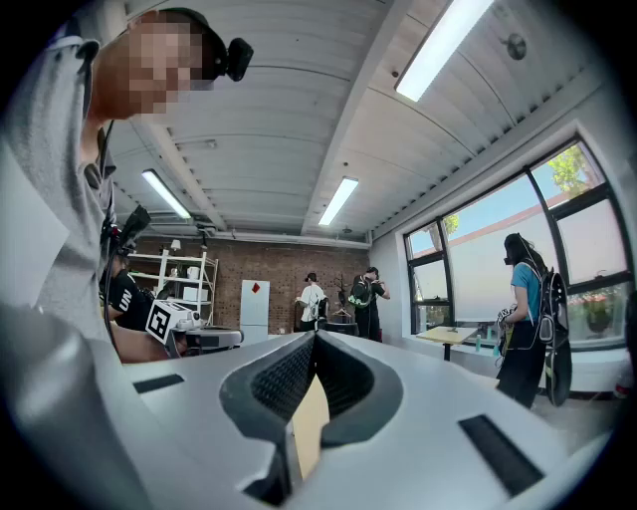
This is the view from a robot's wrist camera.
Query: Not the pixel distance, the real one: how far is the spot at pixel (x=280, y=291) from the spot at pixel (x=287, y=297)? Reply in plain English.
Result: They're about 0.22 m apart.
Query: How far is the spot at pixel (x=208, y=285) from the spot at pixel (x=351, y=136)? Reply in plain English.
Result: roughly 3.80 m
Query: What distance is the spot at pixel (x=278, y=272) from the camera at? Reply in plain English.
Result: 3.50 m, roughly.
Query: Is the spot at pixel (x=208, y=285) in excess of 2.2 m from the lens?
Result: Yes.
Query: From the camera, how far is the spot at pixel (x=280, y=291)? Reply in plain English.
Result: It's roughly 3.42 m from the lens.
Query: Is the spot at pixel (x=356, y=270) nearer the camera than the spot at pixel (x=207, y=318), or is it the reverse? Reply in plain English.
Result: The spot at pixel (x=207, y=318) is closest.
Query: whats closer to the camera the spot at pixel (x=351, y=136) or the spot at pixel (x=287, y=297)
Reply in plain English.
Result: The nearer one is the spot at pixel (x=351, y=136).
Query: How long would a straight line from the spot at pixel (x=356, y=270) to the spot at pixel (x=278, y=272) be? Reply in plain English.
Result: It comes to 2.09 m.
